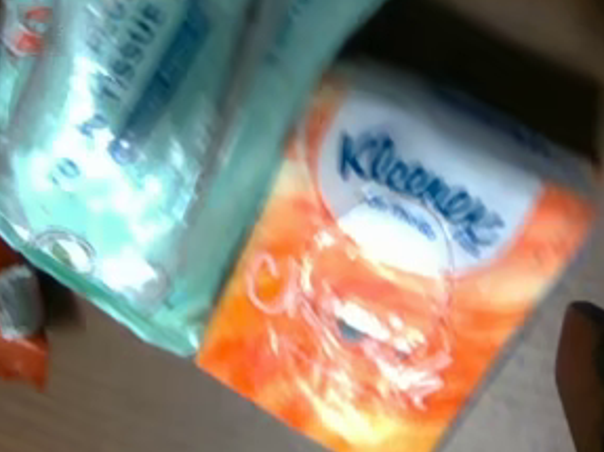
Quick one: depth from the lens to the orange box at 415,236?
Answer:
115 millimetres
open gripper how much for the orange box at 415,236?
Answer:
47 millimetres
